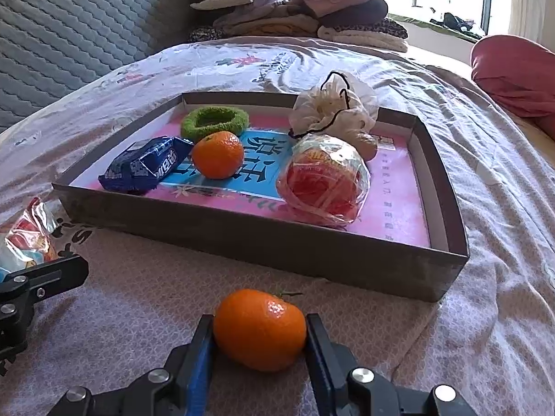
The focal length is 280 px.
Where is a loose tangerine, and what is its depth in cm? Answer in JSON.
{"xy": [260, 327], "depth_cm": 9.9}
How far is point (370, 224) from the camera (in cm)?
17.4
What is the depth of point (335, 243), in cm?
13.3
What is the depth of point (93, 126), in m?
0.34
